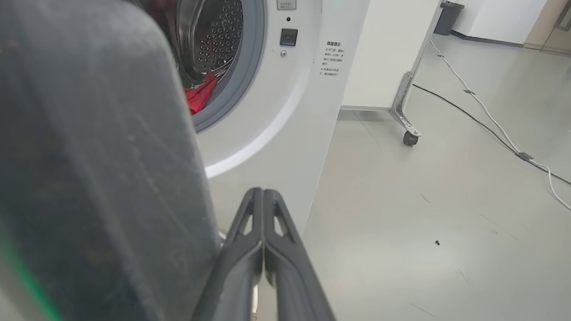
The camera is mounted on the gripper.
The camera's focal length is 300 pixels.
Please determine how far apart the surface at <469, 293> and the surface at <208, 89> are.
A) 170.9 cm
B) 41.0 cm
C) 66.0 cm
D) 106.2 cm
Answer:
C
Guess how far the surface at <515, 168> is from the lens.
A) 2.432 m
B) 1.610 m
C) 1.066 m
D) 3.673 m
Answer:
C
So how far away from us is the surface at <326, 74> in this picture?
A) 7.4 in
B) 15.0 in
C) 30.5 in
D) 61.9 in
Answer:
B
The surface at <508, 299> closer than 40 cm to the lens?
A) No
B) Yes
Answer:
A
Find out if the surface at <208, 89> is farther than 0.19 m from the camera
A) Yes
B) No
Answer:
A
